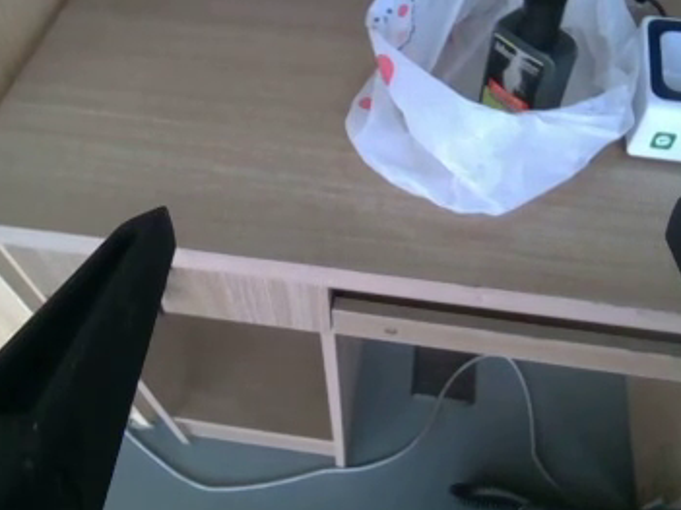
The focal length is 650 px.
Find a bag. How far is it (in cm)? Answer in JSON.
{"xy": [472, 156], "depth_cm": 46.3}
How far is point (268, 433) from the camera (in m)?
1.03
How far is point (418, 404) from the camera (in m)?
1.17
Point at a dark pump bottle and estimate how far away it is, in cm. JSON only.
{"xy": [534, 53], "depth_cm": 48.3}
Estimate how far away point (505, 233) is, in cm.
50.9
